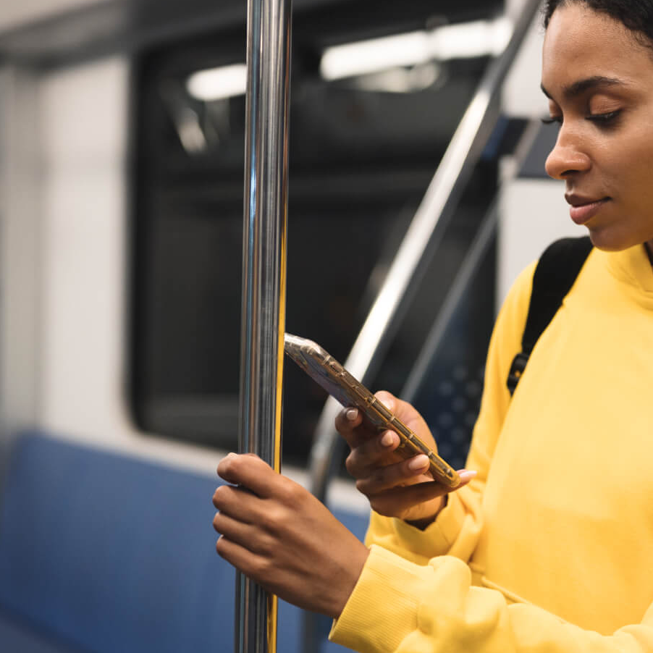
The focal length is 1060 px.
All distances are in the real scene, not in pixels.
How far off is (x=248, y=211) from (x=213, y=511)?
255 centimetres

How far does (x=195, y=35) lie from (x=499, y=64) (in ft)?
7.86

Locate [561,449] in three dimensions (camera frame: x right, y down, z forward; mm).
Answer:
(197, 103, 882)

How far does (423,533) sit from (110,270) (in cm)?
344

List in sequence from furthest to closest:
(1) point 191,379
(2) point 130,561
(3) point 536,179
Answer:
(1) point 191,379, (2) point 130,561, (3) point 536,179

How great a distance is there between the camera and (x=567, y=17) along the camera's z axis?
84 cm

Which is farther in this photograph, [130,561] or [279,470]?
[130,561]

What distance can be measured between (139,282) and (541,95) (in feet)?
8.62

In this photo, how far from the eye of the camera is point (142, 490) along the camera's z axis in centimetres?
345

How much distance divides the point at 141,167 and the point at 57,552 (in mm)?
1517

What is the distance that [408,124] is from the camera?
141 inches

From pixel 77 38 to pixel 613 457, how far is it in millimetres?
3603

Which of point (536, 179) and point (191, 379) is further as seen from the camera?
point (191, 379)

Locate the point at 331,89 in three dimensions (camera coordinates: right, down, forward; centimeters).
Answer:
(2, -85, 386)

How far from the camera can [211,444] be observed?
461 centimetres

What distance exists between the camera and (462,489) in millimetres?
1041

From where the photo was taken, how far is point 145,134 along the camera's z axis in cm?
421

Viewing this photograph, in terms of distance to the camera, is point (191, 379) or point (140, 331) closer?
point (140, 331)

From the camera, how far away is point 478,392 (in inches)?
74.1

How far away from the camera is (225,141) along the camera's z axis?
13.8 ft

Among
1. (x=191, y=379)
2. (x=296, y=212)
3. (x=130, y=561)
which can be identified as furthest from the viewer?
(x=191, y=379)

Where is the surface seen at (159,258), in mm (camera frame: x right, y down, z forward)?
(-675, -273, 4324)

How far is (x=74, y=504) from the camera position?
3812 mm
